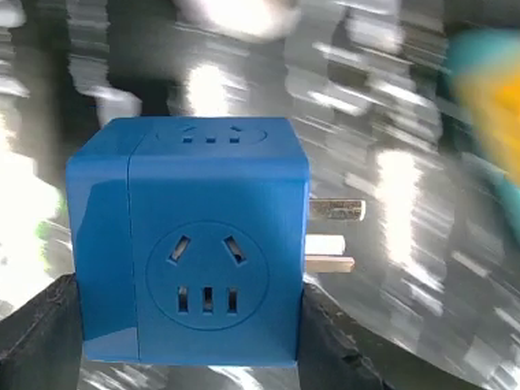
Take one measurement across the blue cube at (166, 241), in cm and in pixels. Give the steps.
Physical size ≈ 5.7 cm
Edges: (73, 241), (304, 241)
Size in the image = 304 - 73 = 231 px
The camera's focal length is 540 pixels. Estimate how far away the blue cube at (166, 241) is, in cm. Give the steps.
Depth = focal length × physical size / size in the image = 540 × 5.7 / 231 = 13.3 cm
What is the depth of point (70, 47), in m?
0.227
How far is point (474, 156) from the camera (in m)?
0.288
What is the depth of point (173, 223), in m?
0.130
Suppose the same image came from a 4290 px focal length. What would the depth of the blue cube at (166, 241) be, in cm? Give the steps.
Depth = focal length × physical size / size in the image = 4290 × 5.7 / 231 = 105.9 cm
